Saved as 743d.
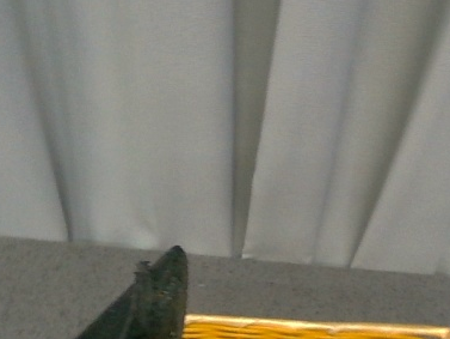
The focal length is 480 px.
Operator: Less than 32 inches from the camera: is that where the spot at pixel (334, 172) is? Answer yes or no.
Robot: Yes.
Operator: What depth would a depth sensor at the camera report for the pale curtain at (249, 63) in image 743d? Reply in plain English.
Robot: Around 16.4 inches.
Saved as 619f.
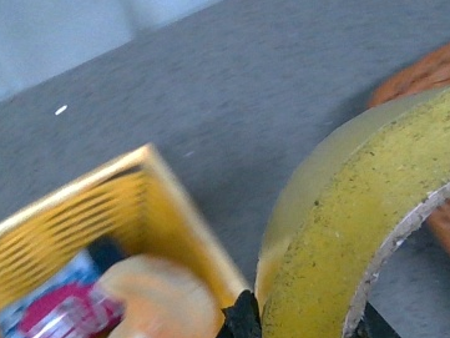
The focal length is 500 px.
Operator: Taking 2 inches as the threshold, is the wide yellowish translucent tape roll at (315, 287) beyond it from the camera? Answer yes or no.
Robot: Yes.
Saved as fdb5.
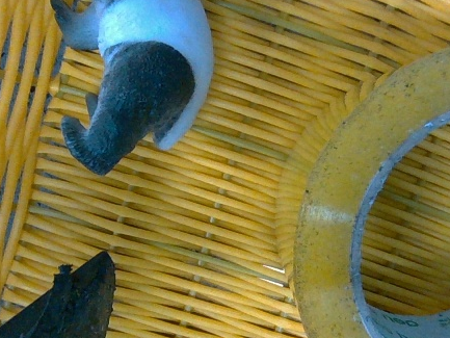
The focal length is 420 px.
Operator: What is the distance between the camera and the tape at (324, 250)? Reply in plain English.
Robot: 4.0 inches from the camera.
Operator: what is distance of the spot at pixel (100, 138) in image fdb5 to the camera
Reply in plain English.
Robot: Estimated at 4.2 inches.
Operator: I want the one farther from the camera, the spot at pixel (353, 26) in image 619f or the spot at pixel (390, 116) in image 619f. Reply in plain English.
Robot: The spot at pixel (353, 26) in image 619f sits farther back.
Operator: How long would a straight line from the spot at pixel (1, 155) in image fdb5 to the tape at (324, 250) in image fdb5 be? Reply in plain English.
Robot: Straight line: 4.1 inches.
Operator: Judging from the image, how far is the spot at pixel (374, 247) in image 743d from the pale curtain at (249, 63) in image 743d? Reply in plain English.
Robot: 9.4 inches
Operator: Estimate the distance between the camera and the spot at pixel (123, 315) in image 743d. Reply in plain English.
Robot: Maybe 3.1 inches.
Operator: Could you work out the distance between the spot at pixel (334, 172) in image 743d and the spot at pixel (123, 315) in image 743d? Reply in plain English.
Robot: Best guess: 15.7 inches.
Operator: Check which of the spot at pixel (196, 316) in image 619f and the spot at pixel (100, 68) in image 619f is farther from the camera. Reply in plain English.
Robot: The spot at pixel (100, 68) in image 619f lies farther out.
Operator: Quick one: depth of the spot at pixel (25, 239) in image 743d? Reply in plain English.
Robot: It's about 22.0 inches away.
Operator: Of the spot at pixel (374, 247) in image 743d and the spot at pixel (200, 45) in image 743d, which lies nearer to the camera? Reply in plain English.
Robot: The spot at pixel (200, 45) in image 743d is nearer the lens.
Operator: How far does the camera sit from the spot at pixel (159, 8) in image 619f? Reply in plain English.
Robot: That's 15.6 inches.
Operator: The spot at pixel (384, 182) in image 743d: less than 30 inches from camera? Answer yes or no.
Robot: Yes.
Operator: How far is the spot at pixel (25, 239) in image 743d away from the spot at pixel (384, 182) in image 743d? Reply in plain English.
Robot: Around 15.8 inches, point to point.
